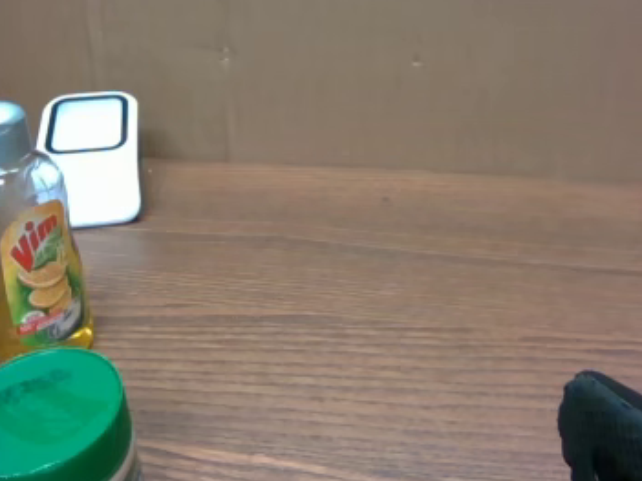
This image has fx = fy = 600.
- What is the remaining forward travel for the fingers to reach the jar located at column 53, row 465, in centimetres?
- The jar located at column 53, row 465: 7.5 centimetres.
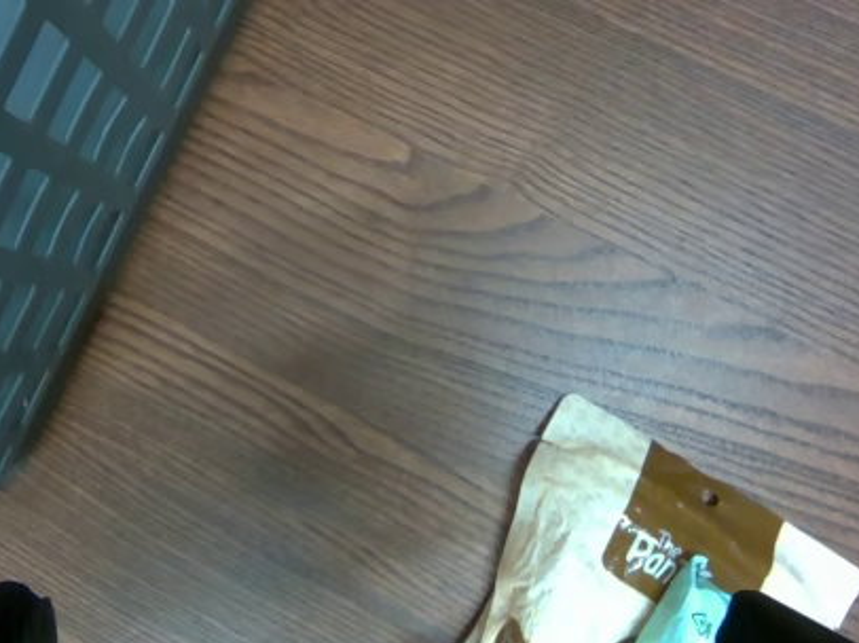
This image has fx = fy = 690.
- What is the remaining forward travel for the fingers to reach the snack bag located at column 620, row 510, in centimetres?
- The snack bag located at column 620, row 510: 16.6 centimetres.
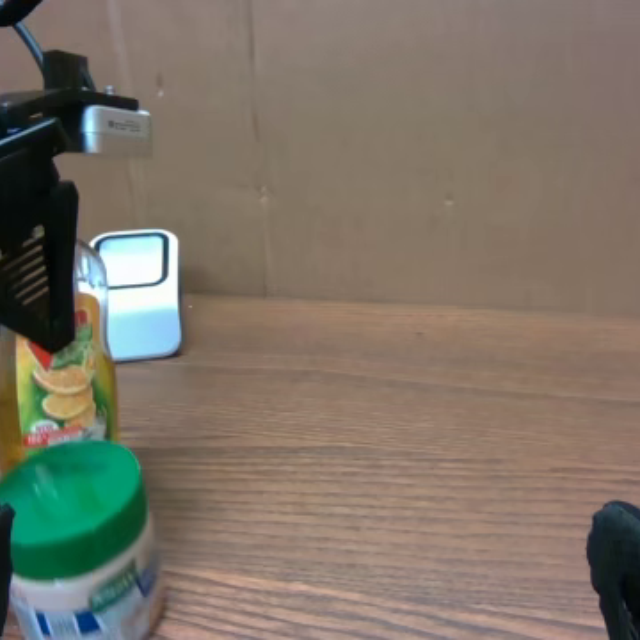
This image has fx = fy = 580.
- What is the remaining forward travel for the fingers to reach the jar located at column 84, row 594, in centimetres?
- The jar located at column 84, row 594: 9.8 centimetres.
